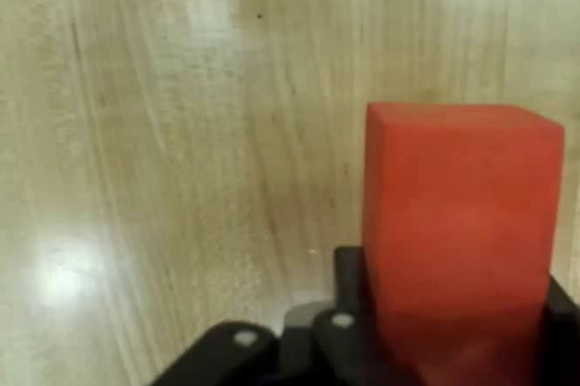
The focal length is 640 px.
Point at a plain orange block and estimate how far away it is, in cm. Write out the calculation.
Position in the image: (461, 172)
Endpoints: (368, 265), (549, 273)
Span in the image = sqrt((549 - 368)^2 + (273 - 265)^2) = 181 px
Physical span: about 3.9 cm
Depth = focal length * physical span / span in the image = 640 * 3.9 / 181 = 13.8 cm
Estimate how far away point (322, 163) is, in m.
0.206
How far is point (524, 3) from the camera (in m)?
0.192
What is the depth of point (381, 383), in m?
0.098
